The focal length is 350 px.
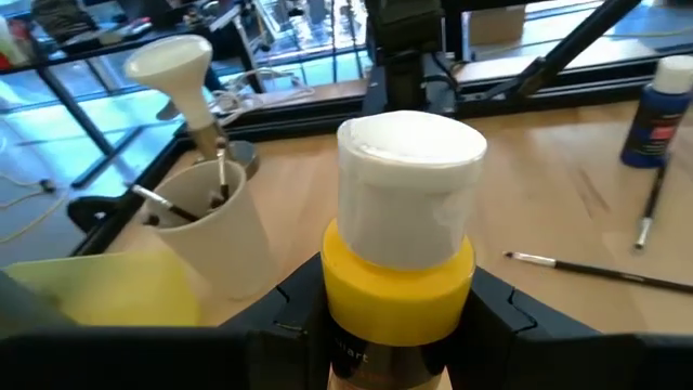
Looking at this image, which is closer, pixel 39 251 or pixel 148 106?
pixel 39 251

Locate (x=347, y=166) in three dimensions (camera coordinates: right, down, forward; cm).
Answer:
(0.0, -0.6, 6.1)

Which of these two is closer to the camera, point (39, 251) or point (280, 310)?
point (280, 310)

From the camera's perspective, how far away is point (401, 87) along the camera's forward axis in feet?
1.48

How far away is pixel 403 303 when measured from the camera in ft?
0.21

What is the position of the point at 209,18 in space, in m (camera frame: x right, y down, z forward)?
(-0.641, -0.821, 1.590)

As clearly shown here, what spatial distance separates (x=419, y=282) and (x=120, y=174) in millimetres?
2779

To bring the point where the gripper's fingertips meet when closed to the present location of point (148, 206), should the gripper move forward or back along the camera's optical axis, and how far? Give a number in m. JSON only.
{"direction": "forward", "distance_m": 0.165}

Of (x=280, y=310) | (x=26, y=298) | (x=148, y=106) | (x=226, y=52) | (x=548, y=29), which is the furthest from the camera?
(x=148, y=106)

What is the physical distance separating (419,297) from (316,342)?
2.2 centimetres

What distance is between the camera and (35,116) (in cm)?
343.8

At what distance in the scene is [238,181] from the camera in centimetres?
29.1

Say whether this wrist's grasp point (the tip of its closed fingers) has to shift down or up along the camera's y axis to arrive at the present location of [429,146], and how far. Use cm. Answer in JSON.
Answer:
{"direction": "up", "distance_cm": 2.8}

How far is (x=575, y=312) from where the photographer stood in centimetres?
25.1

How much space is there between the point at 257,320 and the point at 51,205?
2920mm

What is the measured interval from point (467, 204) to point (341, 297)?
0.03m

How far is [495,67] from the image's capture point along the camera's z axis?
1.759ft

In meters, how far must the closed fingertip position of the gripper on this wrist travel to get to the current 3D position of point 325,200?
0.30

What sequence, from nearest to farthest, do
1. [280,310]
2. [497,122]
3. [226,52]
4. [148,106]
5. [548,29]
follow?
[280,310] < [497,122] < [226,52] < [548,29] < [148,106]

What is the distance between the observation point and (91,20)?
1.92m

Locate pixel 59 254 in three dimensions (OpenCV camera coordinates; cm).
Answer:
(-156.1, 29.8, 186.1)

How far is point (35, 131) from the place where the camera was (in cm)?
316.7

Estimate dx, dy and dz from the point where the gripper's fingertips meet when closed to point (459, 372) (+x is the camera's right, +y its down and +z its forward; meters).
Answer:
(0.015, 0.021, -0.030)

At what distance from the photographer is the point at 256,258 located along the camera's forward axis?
30.3 centimetres

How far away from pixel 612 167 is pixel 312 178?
1.065ft

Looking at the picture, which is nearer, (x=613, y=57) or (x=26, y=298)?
(x=26, y=298)

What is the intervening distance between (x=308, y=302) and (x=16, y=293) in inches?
13.62
